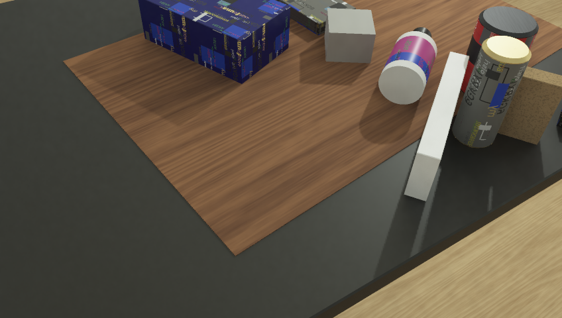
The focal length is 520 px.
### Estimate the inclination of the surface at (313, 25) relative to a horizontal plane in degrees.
Around 89 degrees.

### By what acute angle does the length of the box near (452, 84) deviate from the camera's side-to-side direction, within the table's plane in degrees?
Around 67 degrees.

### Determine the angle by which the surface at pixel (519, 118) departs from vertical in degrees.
Around 0 degrees.

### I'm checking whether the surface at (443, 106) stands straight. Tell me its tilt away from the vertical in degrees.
Around 90 degrees.

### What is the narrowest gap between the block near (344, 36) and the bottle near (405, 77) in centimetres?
Around 2.8 centimeters.

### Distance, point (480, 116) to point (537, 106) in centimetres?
Around 7.5 centimeters.

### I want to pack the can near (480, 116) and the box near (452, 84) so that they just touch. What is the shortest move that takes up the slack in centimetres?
Around 0.6 centimeters.

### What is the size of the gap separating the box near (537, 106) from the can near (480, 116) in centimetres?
Around 0.7 centimeters.

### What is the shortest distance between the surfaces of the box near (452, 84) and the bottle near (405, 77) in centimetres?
Around 1.7 centimeters.

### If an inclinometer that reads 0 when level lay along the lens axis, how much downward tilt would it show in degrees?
Around 45 degrees.

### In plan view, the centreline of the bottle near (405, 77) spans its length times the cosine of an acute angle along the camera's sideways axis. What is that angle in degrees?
Around 68 degrees.

